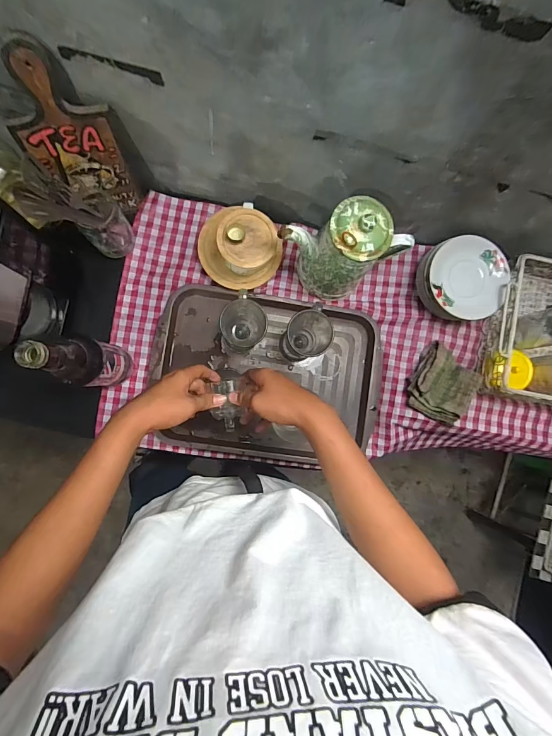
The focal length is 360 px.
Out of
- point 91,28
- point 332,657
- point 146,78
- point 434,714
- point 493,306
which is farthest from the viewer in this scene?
point 493,306

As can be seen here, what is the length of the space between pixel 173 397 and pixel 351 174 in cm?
43.9

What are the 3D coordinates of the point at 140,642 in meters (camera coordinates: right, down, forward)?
(-0.086, 0.173, 0.229)

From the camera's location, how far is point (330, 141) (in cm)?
51.0

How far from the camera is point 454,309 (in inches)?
25.64

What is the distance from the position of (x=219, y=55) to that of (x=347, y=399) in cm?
56.1

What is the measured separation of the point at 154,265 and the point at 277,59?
0.409 m

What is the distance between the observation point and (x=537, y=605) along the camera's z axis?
4.741 feet

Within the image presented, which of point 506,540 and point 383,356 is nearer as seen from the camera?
point 383,356

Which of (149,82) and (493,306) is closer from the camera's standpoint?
(149,82)

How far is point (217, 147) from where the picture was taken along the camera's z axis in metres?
0.563

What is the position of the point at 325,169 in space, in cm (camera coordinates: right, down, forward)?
(7.7, -31.5, 57.4)

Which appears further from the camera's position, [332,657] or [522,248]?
[522,248]

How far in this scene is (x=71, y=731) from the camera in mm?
178

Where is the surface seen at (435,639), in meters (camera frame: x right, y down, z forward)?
(0.111, 0.189, 0.258)

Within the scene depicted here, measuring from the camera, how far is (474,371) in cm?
72.1

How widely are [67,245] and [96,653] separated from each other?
0.643m

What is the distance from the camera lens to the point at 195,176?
64.8 centimetres

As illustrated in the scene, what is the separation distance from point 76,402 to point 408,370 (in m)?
0.626

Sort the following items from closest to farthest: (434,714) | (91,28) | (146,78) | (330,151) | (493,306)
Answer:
(434,714)
(91,28)
(146,78)
(330,151)
(493,306)

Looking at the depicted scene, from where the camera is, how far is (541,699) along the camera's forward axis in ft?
0.825

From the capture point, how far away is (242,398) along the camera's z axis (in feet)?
1.593

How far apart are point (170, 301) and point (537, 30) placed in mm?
588
